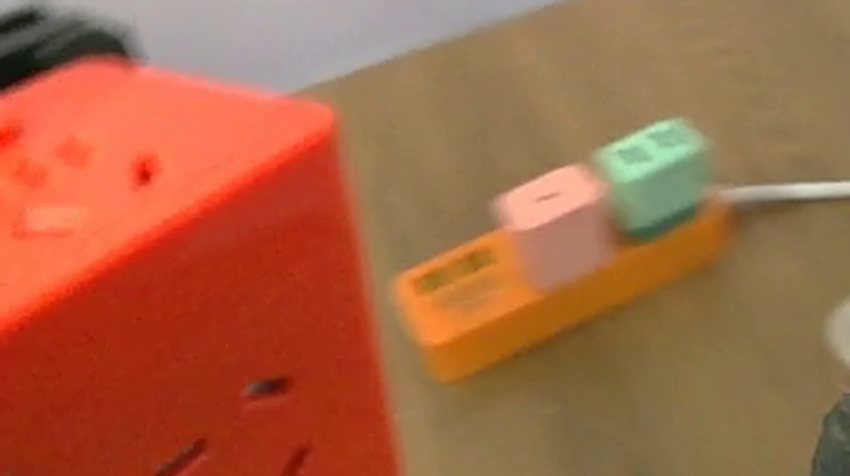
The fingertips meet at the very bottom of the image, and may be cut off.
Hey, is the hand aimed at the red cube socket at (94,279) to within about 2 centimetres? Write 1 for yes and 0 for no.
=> 0
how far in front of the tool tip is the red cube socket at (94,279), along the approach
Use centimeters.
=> 1.0 centimetres
